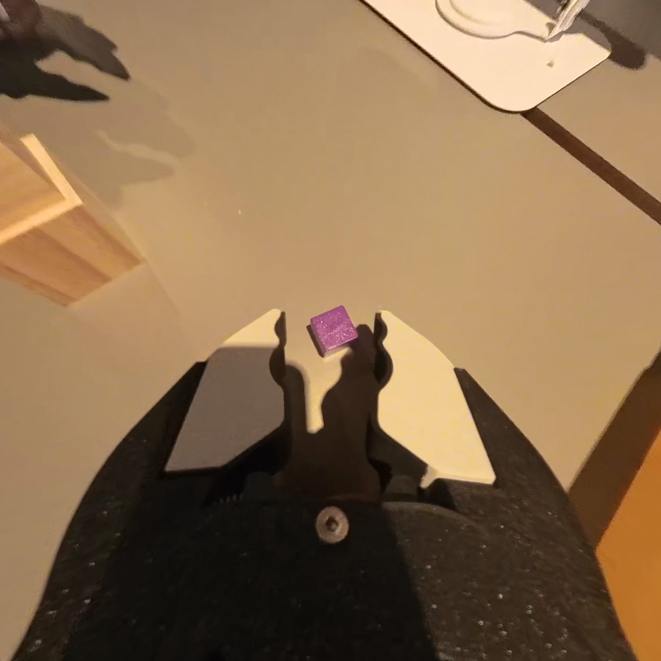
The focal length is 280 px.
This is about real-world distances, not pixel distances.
From point column 58, row 188, how far is point column 301, row 213? A rough figure will do. Don't use digits. five inches
depth of point column 301, row 213
A rough figure will do. Don't use digits. eight inches
Can you tell how far point column 166, row 139 is from the camera? A rough figure will do. Don't use digits. eight inches
So how far away from us is point column 18, row 374 in this picture? A rough figure will do. Don't use digits. six inches
Which of the two, point column 534, row 53 or point column 58, row 188, is further from the camera? point column 534, row 53
Estimate depth: point column 403, row 101. A rough figure will do. Don't use digits. nine inches
Could you estimate how far point column 333, row 83 is from the camera? A rough figure will do. Don't use digits. nine inches
Judging from the image, how far is point column 333, row 83 from point column 534, row 53? A rough figure will do. Don't use digits. seven inches
